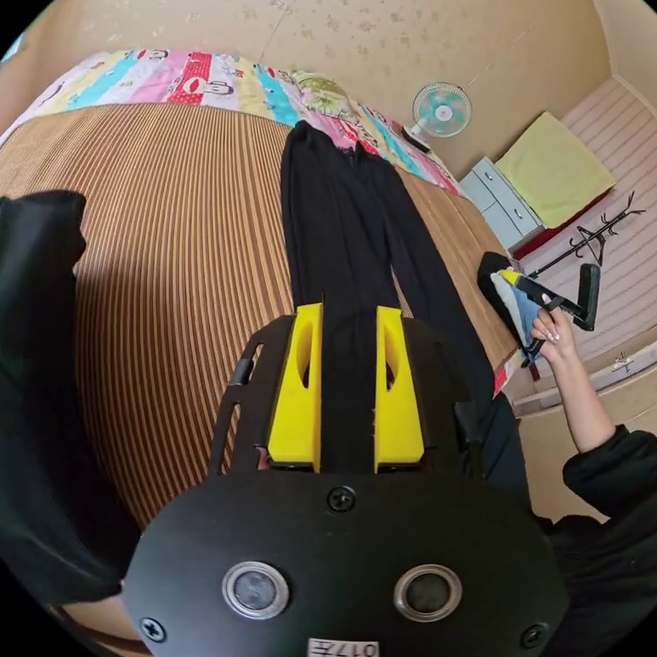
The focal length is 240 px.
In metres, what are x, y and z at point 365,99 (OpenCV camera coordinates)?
(0.231, -1.681, 1.244)

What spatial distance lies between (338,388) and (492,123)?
2879 mm

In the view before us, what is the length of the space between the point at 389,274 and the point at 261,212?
334 millimetres

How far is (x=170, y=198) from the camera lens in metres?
0.369

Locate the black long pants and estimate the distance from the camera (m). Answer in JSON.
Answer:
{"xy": [341, 220], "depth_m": 0.558}

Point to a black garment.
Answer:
(10, 373)

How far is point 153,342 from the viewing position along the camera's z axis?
0.288 meters

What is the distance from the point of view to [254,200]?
466mm

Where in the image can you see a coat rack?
(591, 236)

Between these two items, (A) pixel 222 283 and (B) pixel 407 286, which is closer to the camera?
(A) pixel 222 283

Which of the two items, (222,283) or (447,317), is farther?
(447,317)

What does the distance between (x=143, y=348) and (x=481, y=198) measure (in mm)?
2974

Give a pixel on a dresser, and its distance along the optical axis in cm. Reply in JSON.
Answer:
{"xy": [498, 198], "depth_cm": 187.8}

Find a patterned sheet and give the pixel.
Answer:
(197, 79)

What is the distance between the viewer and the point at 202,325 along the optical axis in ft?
1.089

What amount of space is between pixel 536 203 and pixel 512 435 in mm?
2546

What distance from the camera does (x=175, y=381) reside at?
286 mm

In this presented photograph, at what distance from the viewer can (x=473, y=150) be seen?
1.804m

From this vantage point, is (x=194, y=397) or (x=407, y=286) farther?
(x=407, y=286)

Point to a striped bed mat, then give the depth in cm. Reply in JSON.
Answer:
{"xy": [170, 236], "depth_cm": 34.9}

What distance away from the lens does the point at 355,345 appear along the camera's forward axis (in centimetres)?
42.7

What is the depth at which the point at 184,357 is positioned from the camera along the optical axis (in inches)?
11.94

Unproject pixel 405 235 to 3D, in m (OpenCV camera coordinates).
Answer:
(0.230, -0.281, 0.657)
